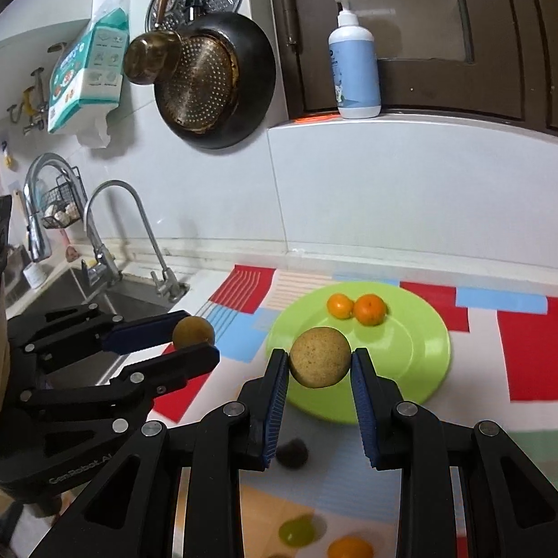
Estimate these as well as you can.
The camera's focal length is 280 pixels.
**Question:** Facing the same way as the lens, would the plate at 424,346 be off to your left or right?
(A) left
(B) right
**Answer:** B

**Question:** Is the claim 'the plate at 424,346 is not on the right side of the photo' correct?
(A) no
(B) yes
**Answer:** A

